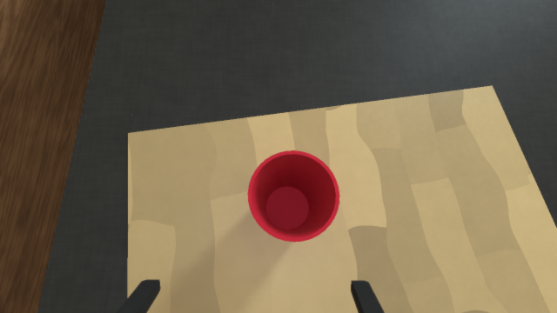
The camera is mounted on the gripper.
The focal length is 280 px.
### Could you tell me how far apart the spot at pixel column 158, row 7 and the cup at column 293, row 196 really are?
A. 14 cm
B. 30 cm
B

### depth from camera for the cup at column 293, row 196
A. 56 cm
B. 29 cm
B

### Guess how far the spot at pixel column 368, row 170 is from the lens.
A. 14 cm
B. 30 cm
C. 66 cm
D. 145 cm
B

